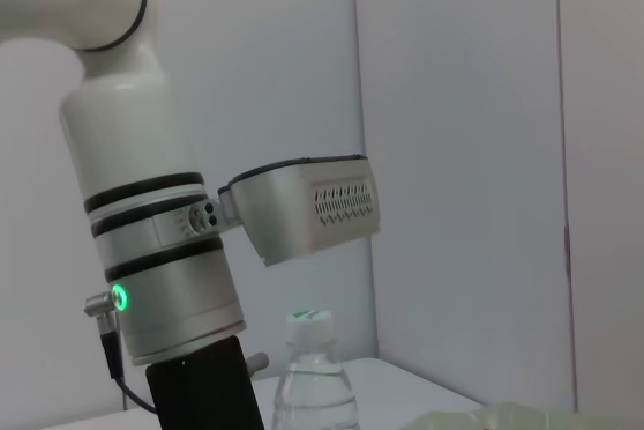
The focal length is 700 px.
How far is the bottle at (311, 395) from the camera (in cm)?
46.7
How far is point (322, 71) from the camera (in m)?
0.974
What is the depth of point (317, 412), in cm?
45.2
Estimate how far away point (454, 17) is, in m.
0.788
